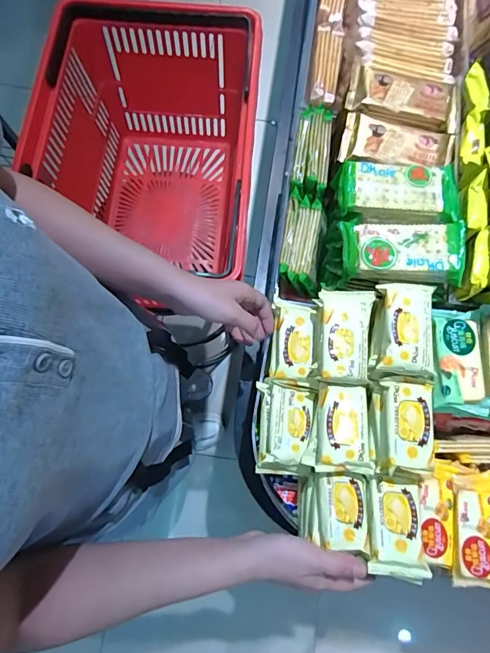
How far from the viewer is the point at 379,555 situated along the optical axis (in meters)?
0.426

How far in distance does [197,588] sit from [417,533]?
22.6cm

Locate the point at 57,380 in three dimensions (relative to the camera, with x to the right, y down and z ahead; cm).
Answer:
(-12.0, 3.5, 27.2)

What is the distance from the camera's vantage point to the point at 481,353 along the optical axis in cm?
45.6

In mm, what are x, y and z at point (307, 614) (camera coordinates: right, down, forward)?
(197, 910, 1346)

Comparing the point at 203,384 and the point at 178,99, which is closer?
the point at 178,99

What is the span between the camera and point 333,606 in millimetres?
1393

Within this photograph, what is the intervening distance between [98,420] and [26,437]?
3.66 inches

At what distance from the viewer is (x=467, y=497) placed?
46.9 centimetres

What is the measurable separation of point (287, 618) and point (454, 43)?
150.2 centimetres

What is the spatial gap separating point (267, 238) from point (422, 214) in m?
0.307

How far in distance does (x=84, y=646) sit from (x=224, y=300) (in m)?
1.344

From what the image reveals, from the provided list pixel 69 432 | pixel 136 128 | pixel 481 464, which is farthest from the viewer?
pixel 136 128

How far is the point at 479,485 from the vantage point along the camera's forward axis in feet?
1.560

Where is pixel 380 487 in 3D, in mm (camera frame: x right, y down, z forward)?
(146, 174, 460)

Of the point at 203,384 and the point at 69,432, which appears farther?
the point at 203,384

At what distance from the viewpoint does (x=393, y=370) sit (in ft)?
1.423

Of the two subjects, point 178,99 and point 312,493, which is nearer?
point 312,493

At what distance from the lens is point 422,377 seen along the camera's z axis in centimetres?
45.4

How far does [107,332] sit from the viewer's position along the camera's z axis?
0.363 m

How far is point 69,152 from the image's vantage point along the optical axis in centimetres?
84.4

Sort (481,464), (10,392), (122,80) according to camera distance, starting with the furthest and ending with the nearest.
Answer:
1. (122,80)
2. (481,464)
3. (10,392)

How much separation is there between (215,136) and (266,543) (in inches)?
30.73
